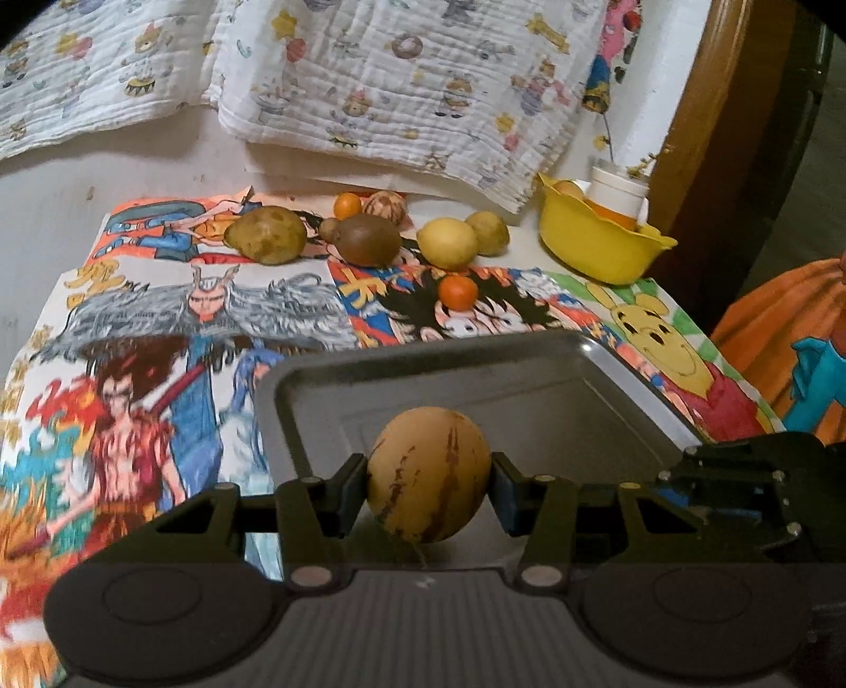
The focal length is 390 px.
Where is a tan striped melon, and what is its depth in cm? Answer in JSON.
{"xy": [430, 457], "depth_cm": 13.4}
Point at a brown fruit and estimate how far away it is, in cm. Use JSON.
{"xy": [365, 240], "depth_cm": 33.6}
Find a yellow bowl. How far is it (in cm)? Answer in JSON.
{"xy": [612, 254], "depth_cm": 45.4}
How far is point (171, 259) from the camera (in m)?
0.282
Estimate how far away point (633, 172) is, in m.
0.416
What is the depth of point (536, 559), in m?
0.063
